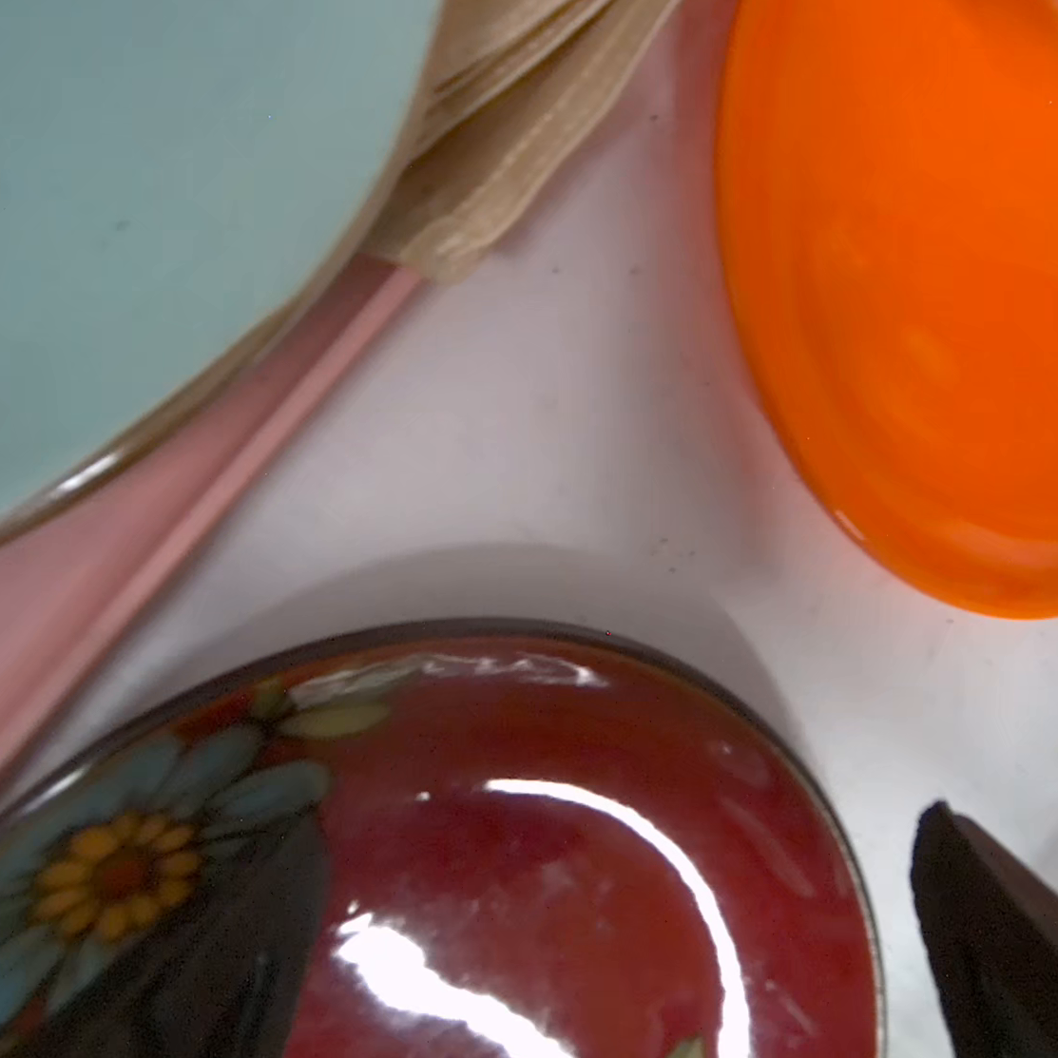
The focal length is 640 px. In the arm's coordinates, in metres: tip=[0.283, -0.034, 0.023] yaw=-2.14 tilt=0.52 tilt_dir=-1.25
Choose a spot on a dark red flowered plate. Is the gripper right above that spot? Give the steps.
Dark red flowered plate: pixel (546, 865)
Spot straight below the gripper: (588, 800)
Gap right in the picture ~ -0.008 m
Gap up in the picture ~ -0.010 m
Picture right, in the arm's axes = (cos(yaw), sin(yaw)) = (cos(-2.14), sin(-2.14)) = (-0.539, -0.842)
Picture up, in the arm's axes = (-sin(yaw), cos(yaw)) = (0.842, -0.539)
Move = gap right * picture right + gap up * picture up = -0.008 * (-0.539, -0.842) + (-0.010) * (0.842, -0.539) = (-0.004, 0.012) m
Goal = tip + move = (0.283, -0.034) + (-0.004, 0.012) = (0.279, -0.022) m
Distance to move = sqrt((-0.004)**2 + 0.012**2) = 0.013 m
Lined up (within 0.02 m)? 0.013 < 0.02, so yes
